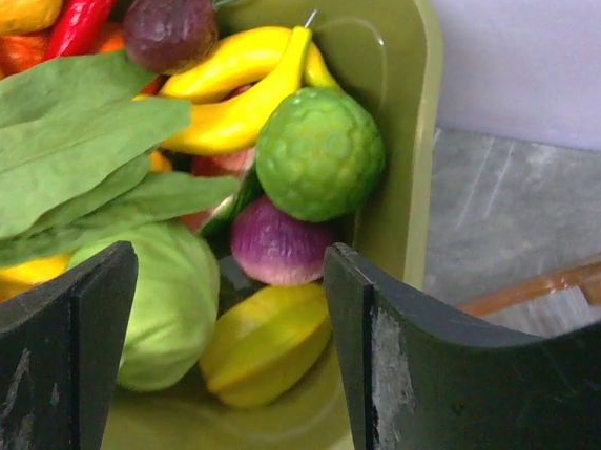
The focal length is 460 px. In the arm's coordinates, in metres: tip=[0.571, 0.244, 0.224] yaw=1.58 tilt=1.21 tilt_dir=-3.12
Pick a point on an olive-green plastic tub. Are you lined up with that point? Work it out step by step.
Olive-green plastic tub: at (412, 135)
Going straight down, the gripper lands at: (241, 303)
Error right in the image: about 0.082 m
Error up in the image: about 0.064 m
Image right, in the arm's axes = (cos(yaw), sin(yaw)) = (cos(1.58), sin(1.58)) = (-0.009, 1.000)
Image up, in the arm's axes = (-sin(yaw), cos(yaw)) = (-1.000, -0.009)
Move = error right * image right + error up * image up = 0.082 * (-0.009, 1.000) + 0.064 * (-1.000, -0.009) = (-0.065, 0.081) m
Target = tip + move = (0.571, 0.244) + (-0.065, 0.081) = (0.506, 0.325) m
Length of the move = sqrt((-0.065)^2 + 0.081^2) = 0.104 m
Lined up (within 0.02 m)? 0.104 >= 0.02, so no
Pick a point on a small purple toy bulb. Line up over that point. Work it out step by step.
Small purple toy bulb: at (278, 243)
Going straight down, the gripper lands at: (241, 303)
Error right in the image: about 0.023 m
Error up in the image: about 0.031 m
Image right, in the arm's axes = (cos(yaw), sin(yaw)) = (cos(1.58), sin(1.58)) = (-0.009, 1.000)
Image up, in the arm's axes = (-sin(yaw), cos(yaw)) = (-1.000, -0.009)
Move = error right * image right + error up * image up = 0.023 * (-0.009, 1.000) + 0.031 * (-1.000, -0.009) = (-0.031, 0.023) m
Target = tip + move = (0.571, 0.244) + (-0.031, 0.023) = (0.540, 0.267) m
Length of the move = sqrt((-0.031)^2 + 0.023^2) = 0.039 m
Lined up already (within 0.02 m)? 0.039 >= 0.02, so no
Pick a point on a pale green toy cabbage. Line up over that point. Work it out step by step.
Pale green toy cabbage: at (170, 298)
Going straight down, the gripper lands at: (241, 303)
Error right in the image: about -0.035 m
Error up in the image: about -0.004 m
Image right, in the arm's axes = (cos(yaw), sin(yaw)) = (cos(1.58), sin(1.58)) = (-0.009, 1.000)
Image up, in the arm's axes = (-sin(yaw), cos(yaw)) = (-1.000, -0.009)
Move = error right * image right + error up * image up = -0.035 * (-0.009, 1.000) + (-0.004) * (-1.000, -0.009) = (0.004, -0.035) m
Target = tip + move = (0.571, 0.244) + (0.004, -0.035) = (0.575, 0.209) m
Length of the move = sqrt(0.004^2 + (-0.035)^2) = 0.035 m
Lined up already (within 0.02 m)? 0.035 >= 0.02, so no
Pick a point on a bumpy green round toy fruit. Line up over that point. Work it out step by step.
Bumpy green round toy fruit: at (319, 153)
Going straight down, the gripper lands at: (241, 303)
Error right in the image: about 0.042 m
Error up in the image: about 0.065 m
Image right, in the arm's axes = (cos(yaw), sin(yaw)) = (cos(1.58), sin(1.58)) = (-0.009, 1.000)
Image up, in the arm's axes = (-sin(yaw), cos(yaw)) = (-1.000, -0.009)
Move = error right * image right + error up * image up = 0.042 * (-0.009, 1.000) + 0.065 * (-1.000, -0.009) = (-0.065, 0.041) m
Target = tip + move = (0.571, 0.244) + (-0.065, 0.041) = (0.506, 0.285) m
Length of the move = sqrt((-0.065)^2 + 0.041^2) = 0.077 m
Lined up already (within 0.02 m)? 0.077 >= 0.02, so no
